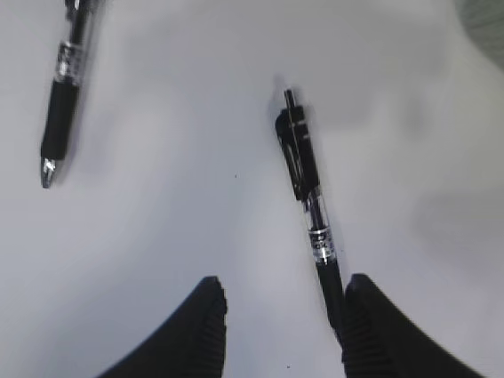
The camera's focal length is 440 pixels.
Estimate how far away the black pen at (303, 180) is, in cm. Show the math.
True size: about 13.7 cm
Opposite edges: (284, 94), (338, 339)
Size in pixels = sqrt((338 - 284)^2 + (339 - 94)^2) = 251 px
Distance from the camera = focal length * true size / size in pixels = 440 * 13.7 / 251 = 24.0 cm
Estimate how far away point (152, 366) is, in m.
0.075
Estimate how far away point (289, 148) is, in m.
0.222
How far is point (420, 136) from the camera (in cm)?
23.2
